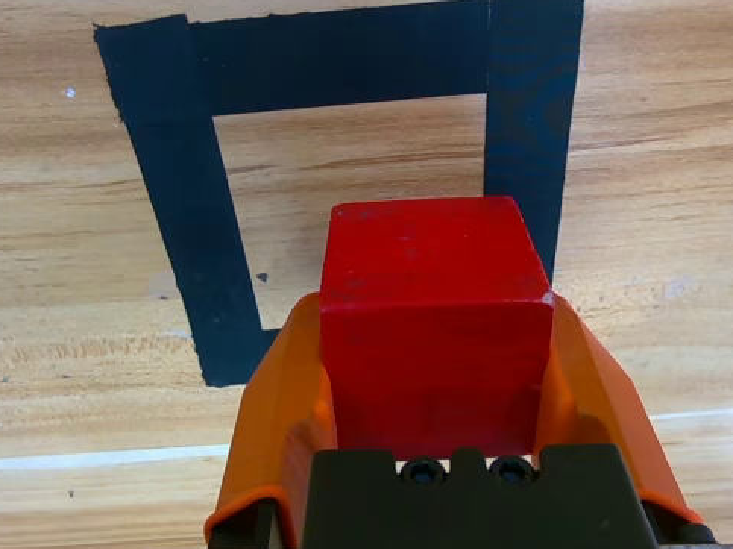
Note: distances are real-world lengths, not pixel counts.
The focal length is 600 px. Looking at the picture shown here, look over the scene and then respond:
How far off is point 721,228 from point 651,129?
3.7 centimetres

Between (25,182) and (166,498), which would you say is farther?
(166,498)

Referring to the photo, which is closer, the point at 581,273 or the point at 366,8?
the point at 366,8

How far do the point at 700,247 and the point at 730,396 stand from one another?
0.208ft

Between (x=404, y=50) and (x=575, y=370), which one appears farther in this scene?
(x=404, y=50)

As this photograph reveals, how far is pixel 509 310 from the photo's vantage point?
0.10 meters

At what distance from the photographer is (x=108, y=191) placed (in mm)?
147

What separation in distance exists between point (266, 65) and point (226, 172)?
0.03 metres

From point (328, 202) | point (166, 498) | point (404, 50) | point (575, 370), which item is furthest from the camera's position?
point (166, 498)

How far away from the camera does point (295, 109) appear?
136 mm

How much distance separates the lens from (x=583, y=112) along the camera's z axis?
0.445ft

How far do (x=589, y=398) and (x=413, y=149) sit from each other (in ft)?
0.23

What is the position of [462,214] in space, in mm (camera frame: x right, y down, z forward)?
(20, -12, 123)

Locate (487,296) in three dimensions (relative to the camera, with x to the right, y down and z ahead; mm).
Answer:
(21, 4, 102)

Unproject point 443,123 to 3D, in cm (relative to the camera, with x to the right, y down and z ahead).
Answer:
(1.8, -3.5, 13.7)

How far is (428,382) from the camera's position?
111 millimetres

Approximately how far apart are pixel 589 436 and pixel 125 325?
128 millimetres

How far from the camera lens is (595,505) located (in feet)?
0.23

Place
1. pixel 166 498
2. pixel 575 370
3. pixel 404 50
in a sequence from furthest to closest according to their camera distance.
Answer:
pixel 166 498
pixel 404 50
pixel 575 370

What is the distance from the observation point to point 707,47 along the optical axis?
0.13 meters

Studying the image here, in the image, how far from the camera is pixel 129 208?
0.491 feet

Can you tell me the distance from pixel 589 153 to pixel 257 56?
0.08 meters

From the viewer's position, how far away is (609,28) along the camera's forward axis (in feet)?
0.41
